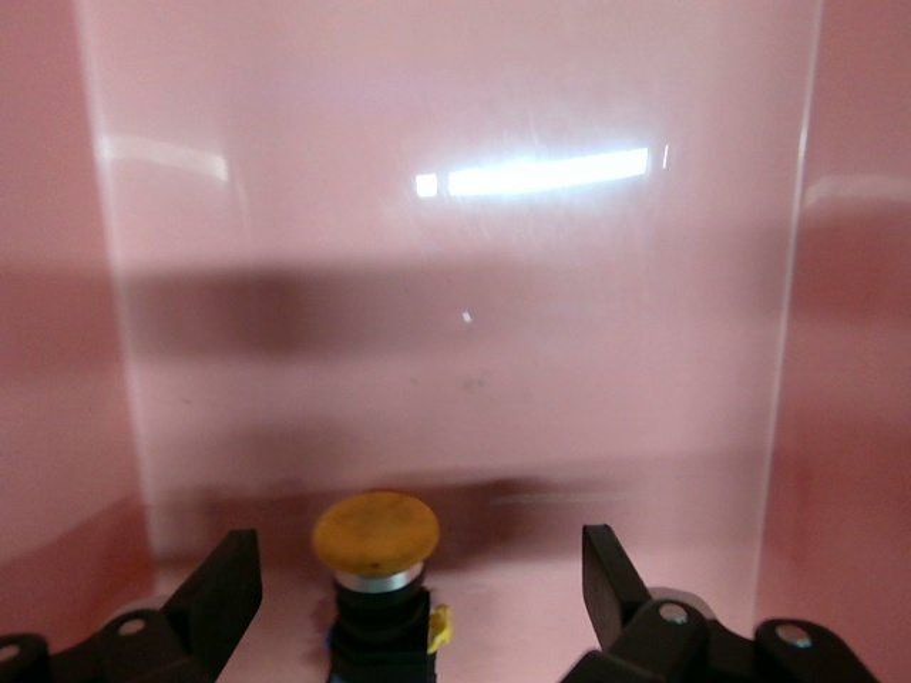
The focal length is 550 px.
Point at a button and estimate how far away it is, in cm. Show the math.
Location: (377, 571)
Edges: (311, 538), (439, 530)
Apparent size = √((439 − 311)² + (538 − 530)²) = 128 px
Physical size ≈ 4.0 cm
Distance = focal length × physical size ÷ apparent size = 550 × 4.0 ÷ 128 = 17.2 cm
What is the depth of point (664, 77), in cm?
16.3
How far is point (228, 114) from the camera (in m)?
0.163
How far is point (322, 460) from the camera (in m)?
0.185
